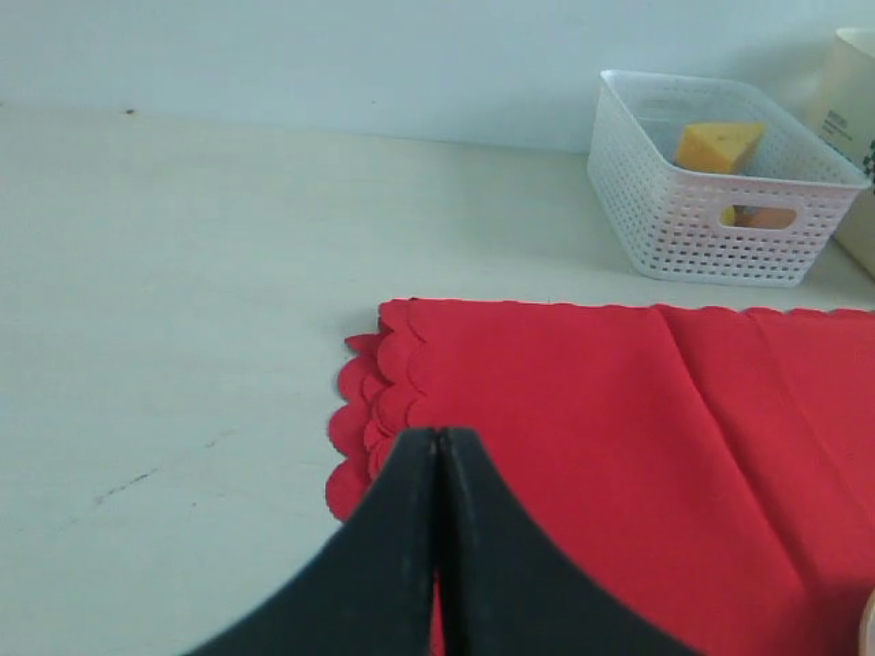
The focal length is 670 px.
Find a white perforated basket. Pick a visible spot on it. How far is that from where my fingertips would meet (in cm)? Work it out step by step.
Where the fingertips would meet: pixel (444, 477), depth ≈ 12.0 cm
White perforated basket: pixel (663, 208), depth ≈ 46.4 cm
Ahead = object depth - fingertip depth = 46.4 - 12.0 = 34.4 cm
Right of the fingertips ≈ 15.6 cm
Down from the fingertips ≈ -9.3 cm
Straight-line distance = √(ahead² + right² + down²) = √(34.4² + 15.6² + (-9.3)²) = 38.9 cm
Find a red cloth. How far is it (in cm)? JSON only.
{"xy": [688, 450], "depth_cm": 35.1}
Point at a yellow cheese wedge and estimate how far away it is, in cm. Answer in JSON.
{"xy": [712, 146], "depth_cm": 51.2}
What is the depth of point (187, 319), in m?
0.410
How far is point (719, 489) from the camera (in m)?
0.332
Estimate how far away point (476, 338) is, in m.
0.408
